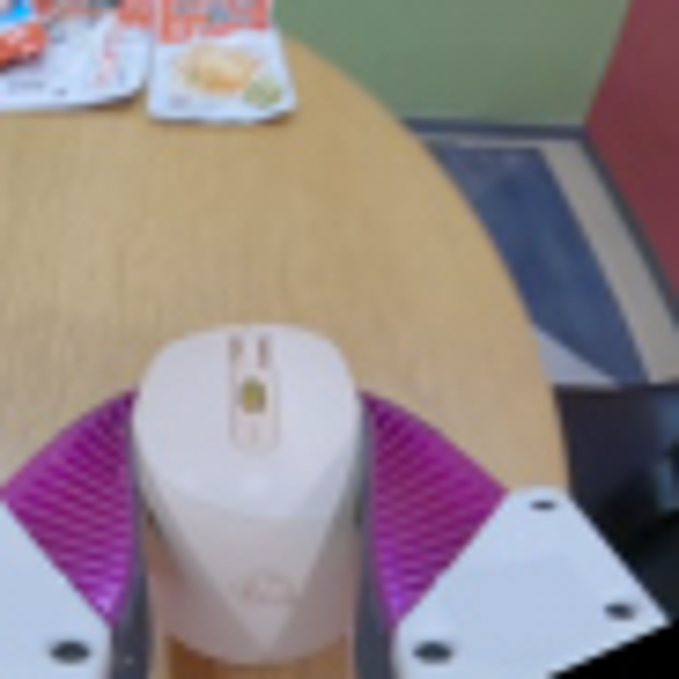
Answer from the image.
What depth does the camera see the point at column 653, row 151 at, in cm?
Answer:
Looks like 134.6 cm.
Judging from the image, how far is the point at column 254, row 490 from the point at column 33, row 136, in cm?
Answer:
I'd say 28.3 cm.
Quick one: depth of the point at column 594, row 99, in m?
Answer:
Close to 1.537 m.
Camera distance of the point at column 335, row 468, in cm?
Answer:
It's roughly 12.7 cm from the lens.
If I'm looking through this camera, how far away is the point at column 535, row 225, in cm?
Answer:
Depth: 146.8 cm.
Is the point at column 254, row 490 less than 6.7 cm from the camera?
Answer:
No.
